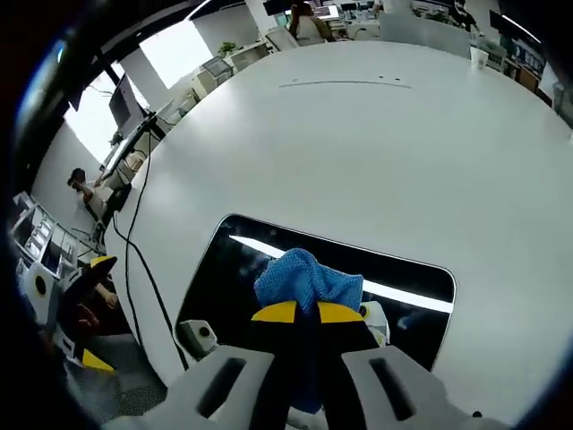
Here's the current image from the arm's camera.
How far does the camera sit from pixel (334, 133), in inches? 8.6 inches
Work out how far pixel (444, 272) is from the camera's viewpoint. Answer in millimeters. 104 millimeters
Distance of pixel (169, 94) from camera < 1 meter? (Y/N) N
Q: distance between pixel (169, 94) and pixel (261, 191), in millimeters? 4786 millimeters
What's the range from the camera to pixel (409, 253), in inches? 4.9 inches
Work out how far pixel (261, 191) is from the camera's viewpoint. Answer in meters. 0.203 meters
